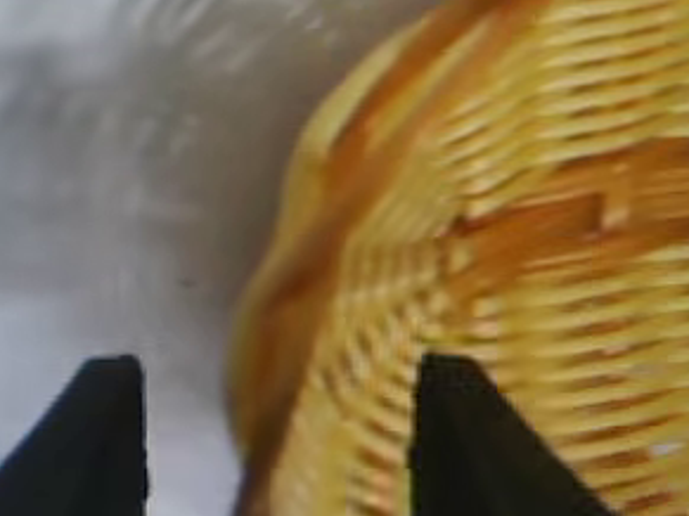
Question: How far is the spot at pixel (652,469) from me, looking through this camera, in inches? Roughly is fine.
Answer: 7 in.

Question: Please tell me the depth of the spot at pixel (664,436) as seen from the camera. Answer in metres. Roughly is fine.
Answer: 0.19 m.

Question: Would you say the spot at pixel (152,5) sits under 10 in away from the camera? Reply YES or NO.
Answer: YES.

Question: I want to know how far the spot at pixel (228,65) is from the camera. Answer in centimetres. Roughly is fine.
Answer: 16 cm.

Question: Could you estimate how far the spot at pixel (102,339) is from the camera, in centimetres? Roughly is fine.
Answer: 17 cm.

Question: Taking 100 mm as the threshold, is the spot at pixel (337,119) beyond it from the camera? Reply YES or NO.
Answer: YES.

